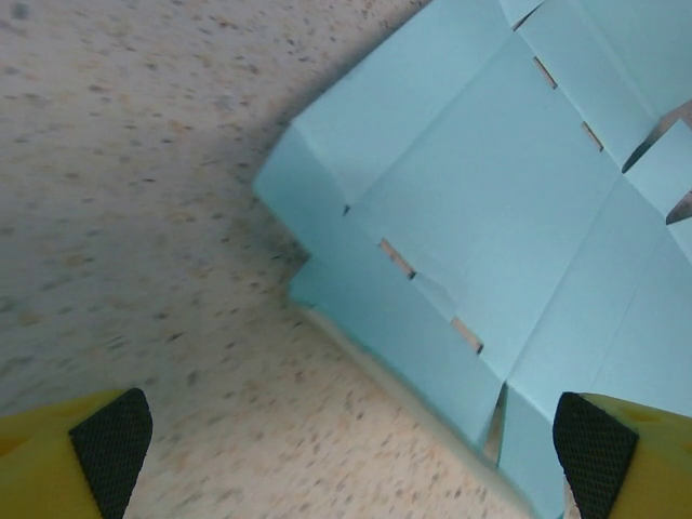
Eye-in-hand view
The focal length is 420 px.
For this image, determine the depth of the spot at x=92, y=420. 74 mm.
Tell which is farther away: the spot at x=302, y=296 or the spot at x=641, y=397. The spot at x=641, y=397.
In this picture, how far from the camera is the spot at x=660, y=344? 231 mm.
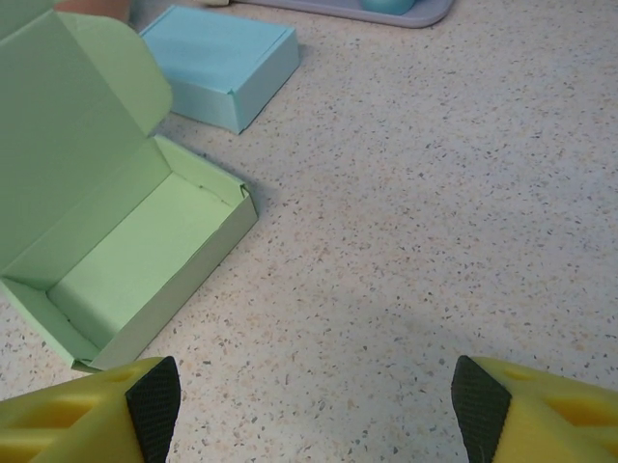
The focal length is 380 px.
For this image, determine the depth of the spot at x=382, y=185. 300 mm.
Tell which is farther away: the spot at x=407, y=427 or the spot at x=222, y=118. The spot at x=222, y=118.
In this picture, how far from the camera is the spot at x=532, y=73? 343 mm.
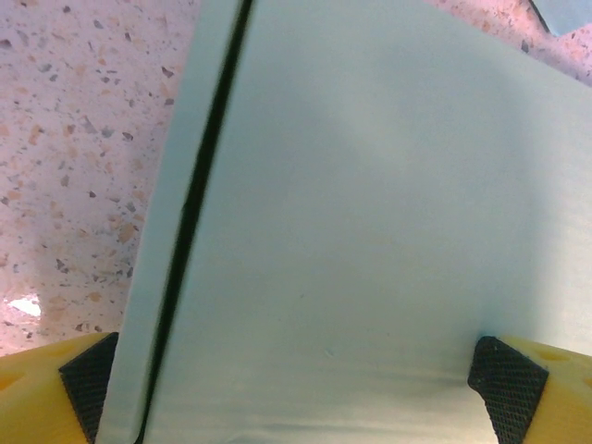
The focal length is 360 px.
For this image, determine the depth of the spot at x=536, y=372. 71 mm.
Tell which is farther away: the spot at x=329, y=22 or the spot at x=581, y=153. The spot at x=581, y=153.
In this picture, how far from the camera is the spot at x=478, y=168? 103 mm.
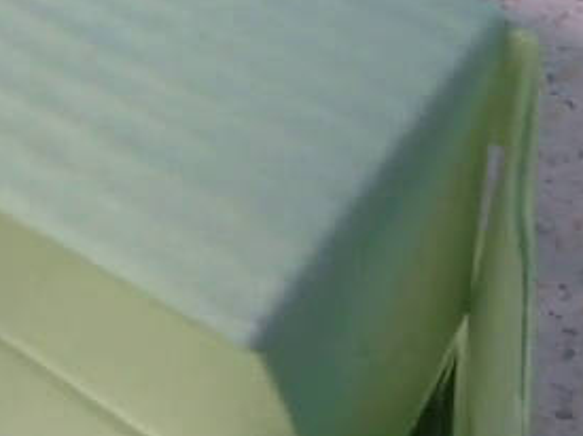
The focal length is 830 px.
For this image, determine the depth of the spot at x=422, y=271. 97 mm.
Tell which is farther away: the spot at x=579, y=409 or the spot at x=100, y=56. The spot at x=579, y=409.
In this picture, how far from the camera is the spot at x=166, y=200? 76 mm.
